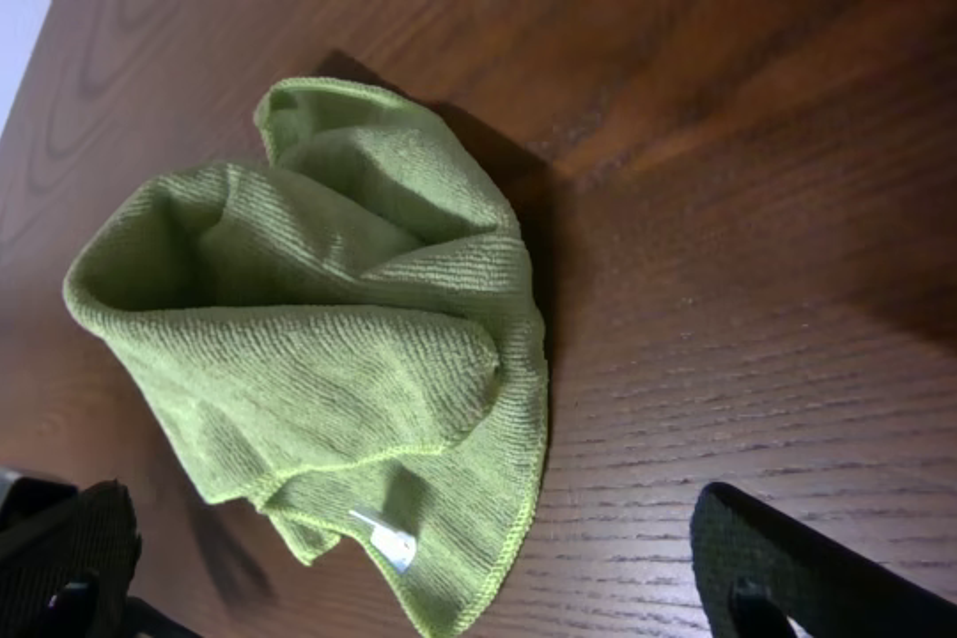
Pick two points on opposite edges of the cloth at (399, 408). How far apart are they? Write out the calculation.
True size: about 16.3 cm
Edges: (216, 165), (513, 559)
Apparent size = sqrt((513 - 216)^2 + (559 - 165)^2) = 493 px
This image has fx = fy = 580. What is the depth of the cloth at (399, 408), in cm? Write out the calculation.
Depth = focal length * true size / apparent size = 580 * 16.3 / 493 = 19.2 cm
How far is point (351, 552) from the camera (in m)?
0.255
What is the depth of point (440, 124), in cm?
19.1
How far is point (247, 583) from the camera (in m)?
0.328
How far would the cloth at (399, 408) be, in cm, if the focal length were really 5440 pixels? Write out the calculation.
Depth = focal length * true size / apparent size = 5440 * 16.3 / 493 = 179.9 cm
